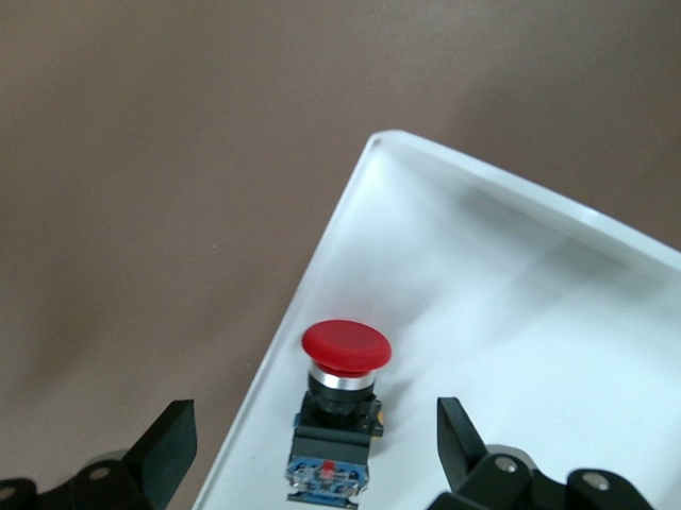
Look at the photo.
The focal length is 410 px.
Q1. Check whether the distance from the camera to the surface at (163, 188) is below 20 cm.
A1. No

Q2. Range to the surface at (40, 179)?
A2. The z-distance from the camera to the surface at (40, 179) is 34 cm.

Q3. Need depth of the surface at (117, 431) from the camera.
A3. From the lens, the surface at (117, 431) is about 39 cm away.

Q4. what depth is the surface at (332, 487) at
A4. The image puts the surface at (332, 487) at a depth of 18 cm.

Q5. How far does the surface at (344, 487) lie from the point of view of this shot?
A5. Relative to the camera, the surface at (344, 487) sits at a depth of 18 cm.

